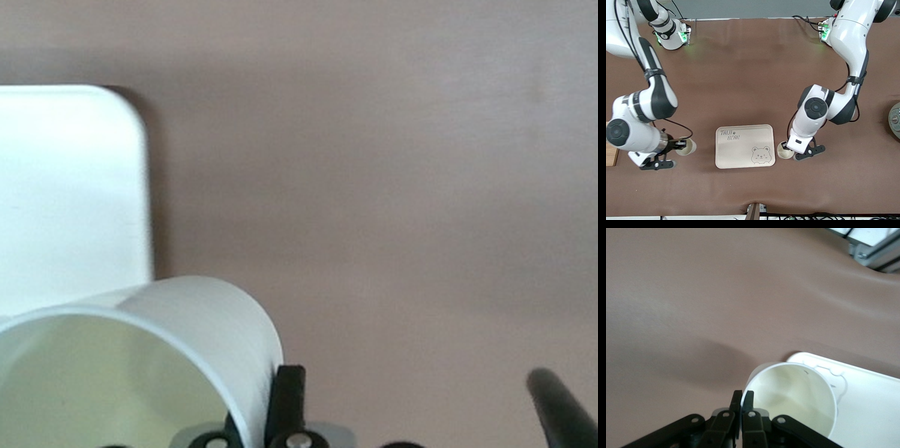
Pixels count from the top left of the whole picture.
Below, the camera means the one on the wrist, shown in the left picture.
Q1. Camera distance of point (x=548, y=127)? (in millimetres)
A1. 324 mm

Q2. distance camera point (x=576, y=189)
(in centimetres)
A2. 33.1 cm

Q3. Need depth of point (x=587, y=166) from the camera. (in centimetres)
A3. 32.7 cm

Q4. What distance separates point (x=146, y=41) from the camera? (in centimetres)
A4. 33.6 cm

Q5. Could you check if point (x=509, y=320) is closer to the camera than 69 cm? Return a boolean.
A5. True

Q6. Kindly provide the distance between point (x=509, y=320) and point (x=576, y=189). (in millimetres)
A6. 87 mm

